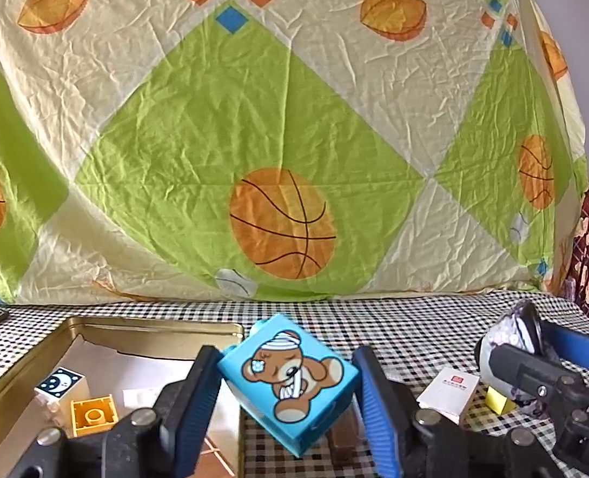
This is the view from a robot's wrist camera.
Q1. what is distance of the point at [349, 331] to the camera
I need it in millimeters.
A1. 420 mm.

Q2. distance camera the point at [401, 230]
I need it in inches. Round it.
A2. 20 in.

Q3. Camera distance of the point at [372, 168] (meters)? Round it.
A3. 0.48 m.

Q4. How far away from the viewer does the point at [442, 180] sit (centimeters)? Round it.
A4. 51 cm.

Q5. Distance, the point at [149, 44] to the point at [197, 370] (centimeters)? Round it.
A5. 46 cm.

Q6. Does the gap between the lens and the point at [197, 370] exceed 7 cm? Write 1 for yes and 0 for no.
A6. 1

